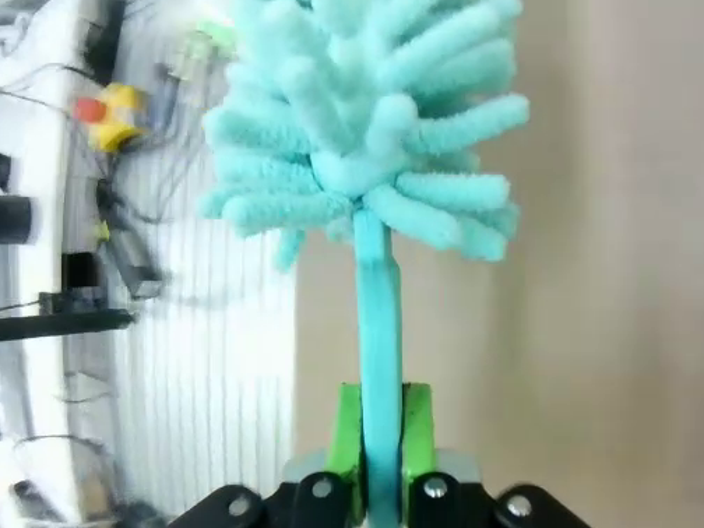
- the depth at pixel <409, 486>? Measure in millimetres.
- 100 millimetres
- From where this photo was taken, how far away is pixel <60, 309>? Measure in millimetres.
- 669 millimetres
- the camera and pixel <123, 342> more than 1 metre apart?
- no
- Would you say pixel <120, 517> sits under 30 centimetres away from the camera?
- no
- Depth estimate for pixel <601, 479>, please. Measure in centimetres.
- 24.4 centimetres
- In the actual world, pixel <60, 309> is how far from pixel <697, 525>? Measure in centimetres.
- 78.8 centimetres
